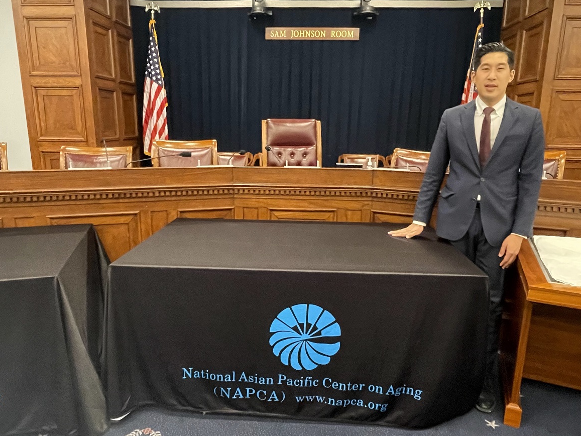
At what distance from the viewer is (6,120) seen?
4.36 meters

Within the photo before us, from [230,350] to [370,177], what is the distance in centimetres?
128

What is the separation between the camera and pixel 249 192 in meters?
2.19

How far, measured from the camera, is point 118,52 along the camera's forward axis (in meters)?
4.61

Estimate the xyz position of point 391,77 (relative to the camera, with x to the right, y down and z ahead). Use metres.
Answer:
(1.41, -1.95, 5.10)

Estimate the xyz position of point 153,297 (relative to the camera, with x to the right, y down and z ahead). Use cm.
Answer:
(-45, 26, 122)

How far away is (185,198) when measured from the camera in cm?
213

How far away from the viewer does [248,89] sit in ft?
17.4

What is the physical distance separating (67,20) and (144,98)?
3.95 ft

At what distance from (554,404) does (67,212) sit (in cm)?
244

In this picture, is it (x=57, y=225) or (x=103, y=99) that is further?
(x=103, y=99)

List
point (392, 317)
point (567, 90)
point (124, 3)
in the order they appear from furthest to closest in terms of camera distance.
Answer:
point (124, 3) > point (567, 90) > point (392, 317)

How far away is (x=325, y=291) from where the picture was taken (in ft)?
3.90

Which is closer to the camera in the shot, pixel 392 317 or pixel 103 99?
pixel 392 317

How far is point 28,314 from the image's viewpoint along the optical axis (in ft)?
3.96

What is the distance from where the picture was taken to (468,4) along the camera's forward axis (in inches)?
184

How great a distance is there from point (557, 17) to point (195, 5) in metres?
4.28

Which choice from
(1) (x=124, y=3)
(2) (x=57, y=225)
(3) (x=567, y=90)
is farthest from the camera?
(1) (x=124, y=3)

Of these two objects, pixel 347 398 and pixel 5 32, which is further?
pixel 5 32

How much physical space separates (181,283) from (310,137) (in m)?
2.17

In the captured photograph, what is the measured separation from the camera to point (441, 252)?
1371 mm

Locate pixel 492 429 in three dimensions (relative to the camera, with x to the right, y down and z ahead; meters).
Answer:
(0.75, 0.78, 1.37)

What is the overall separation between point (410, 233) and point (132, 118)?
4661 mm
